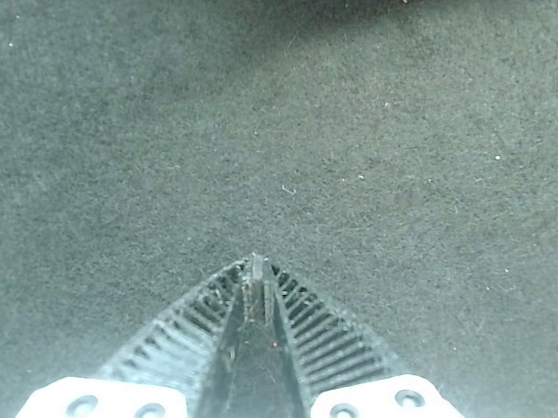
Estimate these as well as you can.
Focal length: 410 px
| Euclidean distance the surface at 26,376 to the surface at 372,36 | 7.0 in |
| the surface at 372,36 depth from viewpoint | 6.0 in |
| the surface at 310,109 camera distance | 6.0 in |
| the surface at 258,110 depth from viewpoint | 6.0 in |
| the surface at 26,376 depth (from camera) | 6.0 in |
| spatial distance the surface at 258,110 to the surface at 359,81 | 1.5 in |
